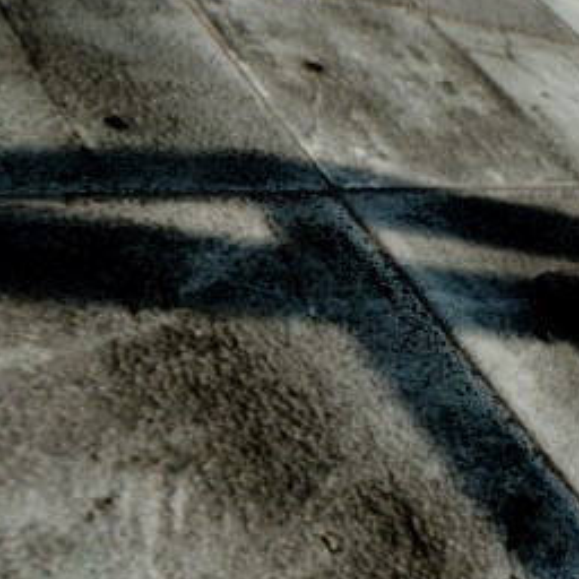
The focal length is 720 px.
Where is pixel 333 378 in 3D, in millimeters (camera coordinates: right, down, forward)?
(157, 310, 2458)

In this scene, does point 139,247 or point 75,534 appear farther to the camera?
point 139,247

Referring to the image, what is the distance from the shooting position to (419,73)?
4.67m

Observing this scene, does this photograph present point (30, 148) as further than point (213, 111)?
No

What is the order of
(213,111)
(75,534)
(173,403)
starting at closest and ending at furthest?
(75,534), (173,403), (213,111)

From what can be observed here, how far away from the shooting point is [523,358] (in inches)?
113

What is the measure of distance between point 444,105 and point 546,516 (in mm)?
2867

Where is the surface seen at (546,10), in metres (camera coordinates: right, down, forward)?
(2.37, -2.47, 6.86)

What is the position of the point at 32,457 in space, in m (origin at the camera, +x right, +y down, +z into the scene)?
(-0.62, 0.44, 1.94)

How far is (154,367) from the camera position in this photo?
228 centimetres

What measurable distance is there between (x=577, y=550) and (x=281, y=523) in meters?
1.01

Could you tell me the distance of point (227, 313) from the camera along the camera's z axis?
2.55 metres

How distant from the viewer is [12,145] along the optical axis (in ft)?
9.42

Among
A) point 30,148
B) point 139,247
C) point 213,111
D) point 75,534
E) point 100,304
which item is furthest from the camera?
point 213,111

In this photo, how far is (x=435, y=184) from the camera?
146 inches

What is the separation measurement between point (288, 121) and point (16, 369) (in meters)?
1.97

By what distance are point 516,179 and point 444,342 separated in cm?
167

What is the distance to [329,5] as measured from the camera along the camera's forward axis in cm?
492

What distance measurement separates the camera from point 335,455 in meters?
2.20

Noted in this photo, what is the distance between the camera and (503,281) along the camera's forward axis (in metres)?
3.26

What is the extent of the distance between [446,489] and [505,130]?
116 inches

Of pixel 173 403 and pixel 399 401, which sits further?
pixel 399 401

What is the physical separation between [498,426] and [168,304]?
1.20 metres
